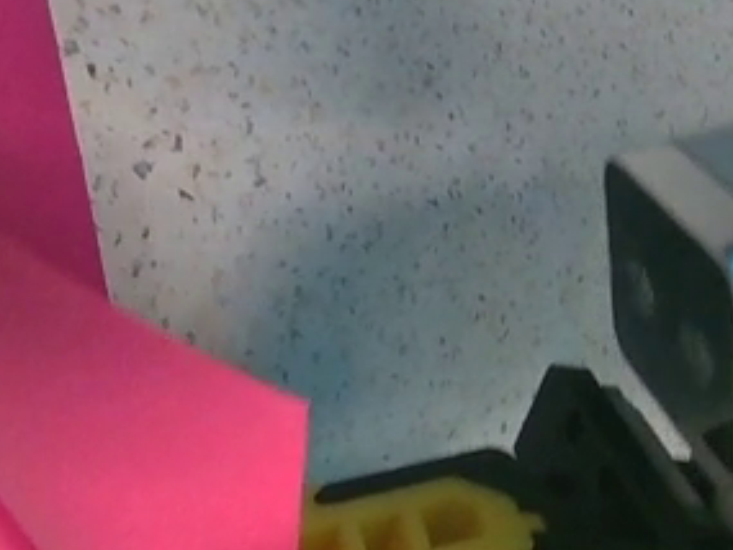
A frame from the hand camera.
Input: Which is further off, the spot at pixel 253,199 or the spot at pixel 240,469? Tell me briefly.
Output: The spot at pixel 253,199 is more distant.
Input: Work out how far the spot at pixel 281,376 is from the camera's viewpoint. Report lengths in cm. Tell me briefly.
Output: Looks like 22.1 cm.
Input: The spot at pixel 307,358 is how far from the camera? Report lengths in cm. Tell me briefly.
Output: Maybe 22.7 cm.
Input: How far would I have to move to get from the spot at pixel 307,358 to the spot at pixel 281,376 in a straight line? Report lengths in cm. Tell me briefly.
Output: My estimate is 0.9 cm.
